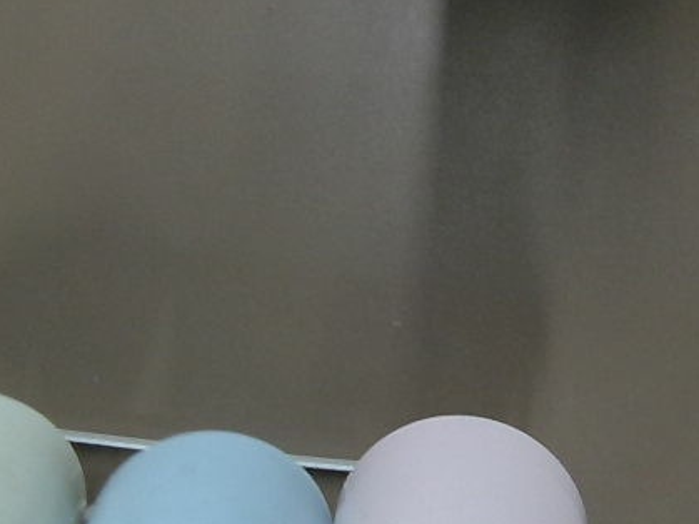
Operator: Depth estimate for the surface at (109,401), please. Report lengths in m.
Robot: Roughly 0.327 m from the viewpoint.
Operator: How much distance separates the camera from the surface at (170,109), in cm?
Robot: It's 33.5 cm away.
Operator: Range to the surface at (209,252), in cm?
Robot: It's roughly 32.8 cm from the lens.
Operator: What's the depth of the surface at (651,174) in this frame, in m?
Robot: Looks like 0.312 m.
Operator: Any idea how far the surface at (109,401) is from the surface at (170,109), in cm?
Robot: Estimated: 12.6 cm.
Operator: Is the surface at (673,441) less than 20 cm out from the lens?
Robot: no
